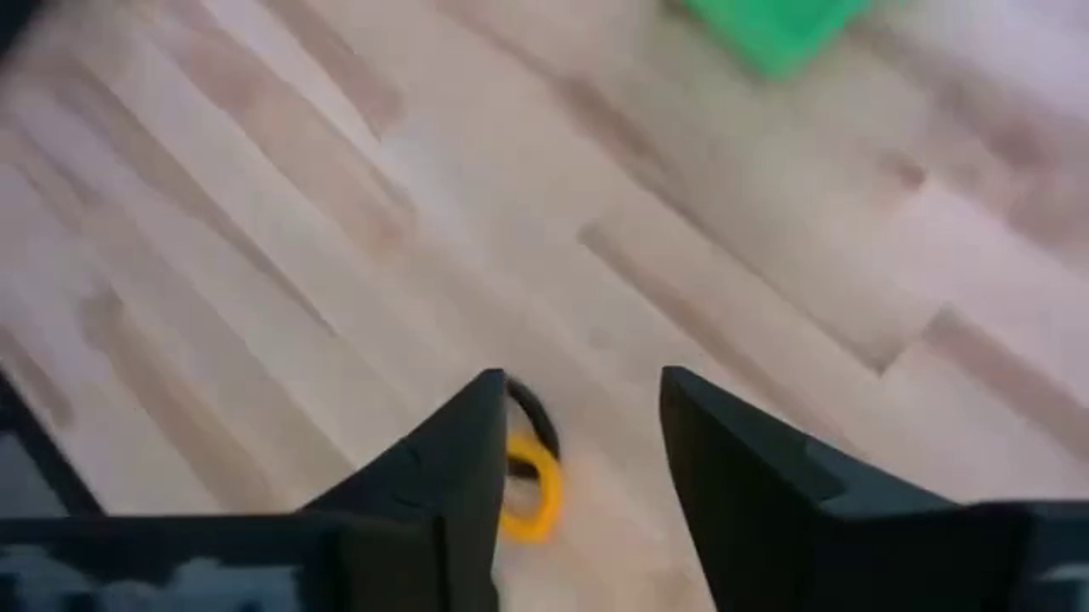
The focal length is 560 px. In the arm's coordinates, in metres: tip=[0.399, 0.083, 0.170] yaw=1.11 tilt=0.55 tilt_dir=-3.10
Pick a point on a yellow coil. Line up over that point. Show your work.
Yellow coil: at (531, 481)
Where the gripper would land: (664, 381)
Gap right in the picture ≈ -0.067 m
Gap up in the picture ≈ -0.052 m
Picture right, in the arm's axes = (cos(yaw), sin(yaw)) = (cos(1.11), sin(1.11)) = (0.445, 0.896)
Picture up, in the arm's axes = (-sin(yaw), cos(yaw)) = (-0.896, 0.445)
Move = gap right * picture right + gap up * picture up = -0.067 * (0.445, 0.896) + (-0.052) * (-0.896, 0.445) = (0.017, -0.083) m
New position = tip + move = (0.399, 0.083) + (0.017, -0.083) = (0.416, 0.000) m
Distance to move = sqrt(0.017^2 + (-0.083)^2) = 0.085 m
Lined up to begin with (within 0.02 m)? 0.085 >= 0.02, so no
